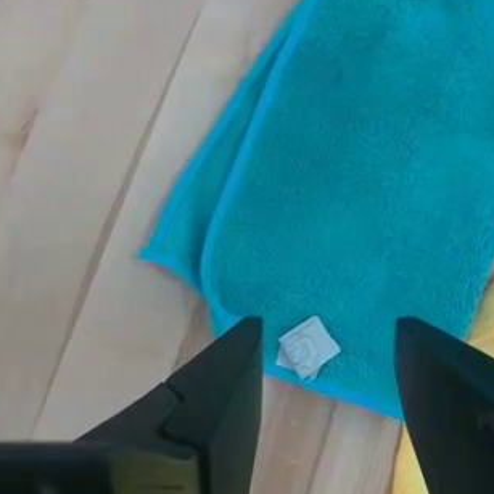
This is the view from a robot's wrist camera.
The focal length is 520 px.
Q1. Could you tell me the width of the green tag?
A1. I don't see the green tag anywhere in the frame.

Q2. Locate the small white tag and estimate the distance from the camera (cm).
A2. <311, 348>, 23.4 centimeters

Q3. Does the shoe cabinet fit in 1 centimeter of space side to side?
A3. I don't see any shoe cabinet in this image.

